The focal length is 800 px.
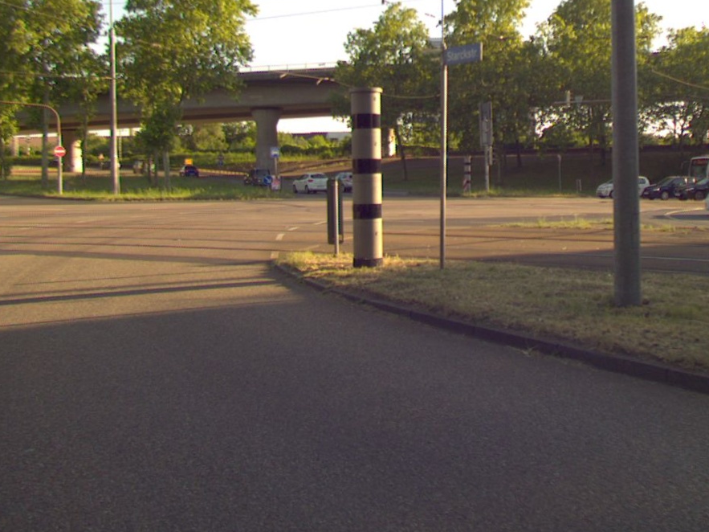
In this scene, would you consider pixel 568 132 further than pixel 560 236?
Yes

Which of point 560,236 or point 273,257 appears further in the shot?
point 560,236

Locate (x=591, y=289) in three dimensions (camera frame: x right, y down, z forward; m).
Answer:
(2.30, 0.23, 7.62)

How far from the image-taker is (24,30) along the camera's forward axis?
167 feet

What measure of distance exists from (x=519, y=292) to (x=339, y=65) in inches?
2901

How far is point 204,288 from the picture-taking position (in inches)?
399

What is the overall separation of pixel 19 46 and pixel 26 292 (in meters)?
45.9

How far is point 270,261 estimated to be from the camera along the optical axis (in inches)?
497

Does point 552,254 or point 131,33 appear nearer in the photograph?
point 552,254

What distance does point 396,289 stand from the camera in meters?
8.43

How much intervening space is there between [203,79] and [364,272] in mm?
55003

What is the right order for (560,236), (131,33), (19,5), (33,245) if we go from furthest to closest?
1. (131,33)
2. (19,5)
3. (33,245)
4. (560,236)

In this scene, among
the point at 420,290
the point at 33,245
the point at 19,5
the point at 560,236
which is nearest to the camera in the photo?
the point at 420,290

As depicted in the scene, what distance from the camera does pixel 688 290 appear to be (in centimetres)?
774

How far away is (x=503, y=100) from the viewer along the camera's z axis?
206 ft

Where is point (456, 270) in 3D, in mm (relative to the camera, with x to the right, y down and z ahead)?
(1203, 47, 9314)

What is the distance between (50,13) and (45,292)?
154ft

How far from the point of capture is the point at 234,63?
60.0 meters

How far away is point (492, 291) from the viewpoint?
7683mm

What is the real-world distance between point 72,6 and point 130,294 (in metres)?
47.0

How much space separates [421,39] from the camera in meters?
77.6

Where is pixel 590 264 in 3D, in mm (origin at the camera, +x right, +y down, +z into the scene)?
(3209, -5, 10651)

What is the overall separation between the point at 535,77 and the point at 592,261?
51.5 metres
